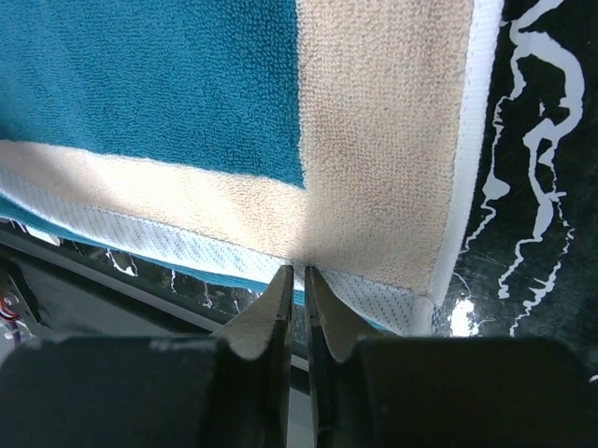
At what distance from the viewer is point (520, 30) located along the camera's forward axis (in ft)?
0.29

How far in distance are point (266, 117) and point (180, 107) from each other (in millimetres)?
36

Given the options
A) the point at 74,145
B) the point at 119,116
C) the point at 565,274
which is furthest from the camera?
the point at 74,145

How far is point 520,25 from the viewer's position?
8.7 centimetres

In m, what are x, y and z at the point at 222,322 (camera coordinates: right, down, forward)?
(-0.019, 0.023, 0.089)

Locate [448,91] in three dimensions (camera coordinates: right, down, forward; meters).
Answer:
(0.039, -0.036, 0.097)

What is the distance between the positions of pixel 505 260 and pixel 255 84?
9.8 centimetres

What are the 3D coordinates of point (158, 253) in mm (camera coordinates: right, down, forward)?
(-74, 13, 186)

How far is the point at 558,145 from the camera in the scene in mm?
95

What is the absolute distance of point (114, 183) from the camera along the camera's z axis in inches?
7.07

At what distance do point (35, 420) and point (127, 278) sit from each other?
23.8 cm

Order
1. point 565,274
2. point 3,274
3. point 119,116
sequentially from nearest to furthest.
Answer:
1. point 565,274
2. point 119,116
3. point 3,274

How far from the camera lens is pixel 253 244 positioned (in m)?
0.16

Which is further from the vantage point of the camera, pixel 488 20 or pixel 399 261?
pixel 399 261

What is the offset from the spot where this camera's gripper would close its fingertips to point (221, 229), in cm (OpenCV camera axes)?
(-3.4, -1.9, 1.2)

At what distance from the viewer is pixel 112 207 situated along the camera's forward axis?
7.60 inches

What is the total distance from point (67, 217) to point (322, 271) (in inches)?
6.21

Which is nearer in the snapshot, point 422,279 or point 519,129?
point 519,129

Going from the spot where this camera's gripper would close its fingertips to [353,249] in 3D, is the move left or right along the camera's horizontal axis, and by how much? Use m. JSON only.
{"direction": "right", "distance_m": 0.020}

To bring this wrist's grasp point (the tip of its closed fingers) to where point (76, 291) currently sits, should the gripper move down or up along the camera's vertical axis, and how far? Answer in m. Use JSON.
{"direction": "down", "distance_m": 0.032}

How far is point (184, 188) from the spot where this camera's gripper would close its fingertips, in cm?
6.2

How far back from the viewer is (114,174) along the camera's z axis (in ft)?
0.58

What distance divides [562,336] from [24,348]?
14.4 centimetres

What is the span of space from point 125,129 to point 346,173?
0.10 m

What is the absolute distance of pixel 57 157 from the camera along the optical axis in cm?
19.4

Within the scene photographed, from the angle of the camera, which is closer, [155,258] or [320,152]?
[320,152]

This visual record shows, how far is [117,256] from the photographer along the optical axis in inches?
9.29
